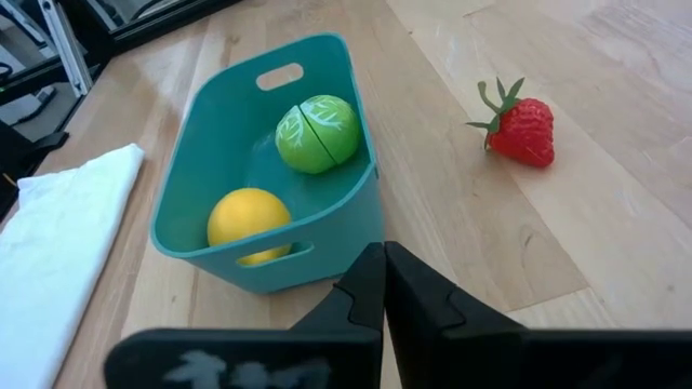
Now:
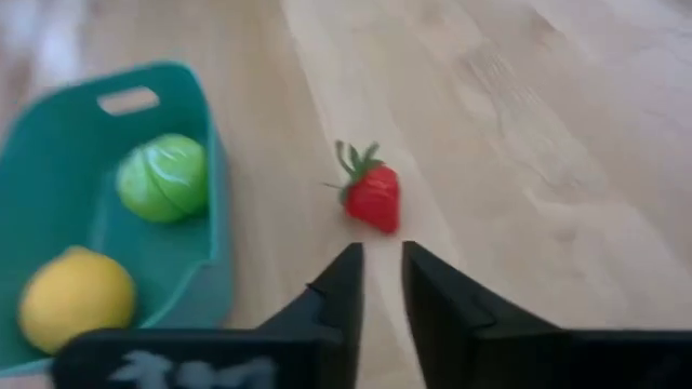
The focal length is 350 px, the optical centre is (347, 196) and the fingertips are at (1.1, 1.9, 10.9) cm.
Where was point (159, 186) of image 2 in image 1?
[315, 131]
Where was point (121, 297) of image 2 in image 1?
[282, 216]
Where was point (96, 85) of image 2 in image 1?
[256, 61]
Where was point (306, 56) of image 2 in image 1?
[423, 38]
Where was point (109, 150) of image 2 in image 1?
[260, 120]
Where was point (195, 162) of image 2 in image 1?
[345, 111]
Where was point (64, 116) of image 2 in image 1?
[228, 91]
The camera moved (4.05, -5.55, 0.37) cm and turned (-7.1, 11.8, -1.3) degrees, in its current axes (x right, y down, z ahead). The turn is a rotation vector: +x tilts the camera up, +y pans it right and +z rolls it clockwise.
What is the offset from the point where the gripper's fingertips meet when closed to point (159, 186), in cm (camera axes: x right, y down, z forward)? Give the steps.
Match in image 1: (315, 131)
Lens distortion: small
Corrected for the turn = (315, 131) rotated by (7.1, -11.8, 1.3) degrees = (240, 79)
Shift in y = 79 - 186 = -107 px
Pixels from centre = 79 - 196 = -117 px
Depth = (focal length * move down - pixels from centre * move ahead) / shift = (350 * (-5.55) - (-117) * 0.37) / (-107) = (-1942.5 - (-43.29)) / (-107) = -1899.21 / (-107) = 17.7 cm
Right of the camera = (x - centre x) * depth / focal length = (159 - 347) * 17.7 / 350 = -9.5 cm
Down from the camera = (y - centre y) * depth / focal length = (186 - 196) * 17.7 / 350 = -0.5 cm
From the fingertips = (right, down, depth) - fingertips = (-9.5, -0.5, 17.7) - (1.1, 1.9, 10.9) = (-10.6, -2.4, 6.8) cm
Is that point where the fingertips would close? no
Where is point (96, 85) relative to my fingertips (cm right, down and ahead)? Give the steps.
Match in image 1: (256, 61)
Lens distortion: small
Corrected for the turn = (256, 61) rotated by (7.1, -11.8, 1.3) degrees = (169, -9)
Shift in y = -9 - 85 = -94 px
Pixels from centre = -9 - 196 = -205 px
Depth = (focal length * move down - pixels from centre * move ahead) / shift = (350 * (-5.55) - (-205) * 0.37) / (-94) = (-1942.5 - (-75.85)) / (-94) = -1866.65 / (-94) = 19.9 cm
Right of the camera = (x - centre x) * depth / focal length = (96 - 347) * 19.9 / 350 = -14.3 cm
Down from the camera = (y - centre y) * depth / focal length = (85 - 196) * 19.9 / 350 = -6.3 cm
From the fingertips = (right, down, depth) - fingertips = (-14.3, -6.3, 19.9) - (1.1, 1.9, 10.9) = (-15.4, -8.2, 9.0) cm
Is that point where the fingertips would close? no
